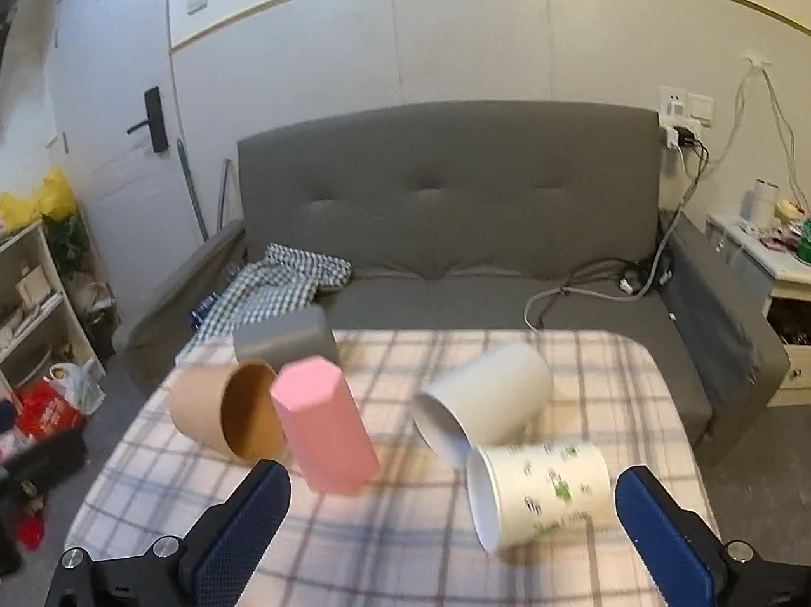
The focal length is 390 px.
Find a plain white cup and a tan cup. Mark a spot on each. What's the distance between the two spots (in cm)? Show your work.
Plain white cup: at (484, 399), depth ≈ 27.4 cm
Tan cup: at (220, 405), depth ≈ 25.8 cm
Difference in the image plane ≈ 20.0 cm
Depth difference = 27.4 - 25.8 = 1.6 cm
Straight-line distance = √(difference in the image plane² + depth difference²) = √(20.0² + 1.6²) = 20.1 cm
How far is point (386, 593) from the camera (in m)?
0.216
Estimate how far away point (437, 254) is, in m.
0.969
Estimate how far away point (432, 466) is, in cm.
30.2
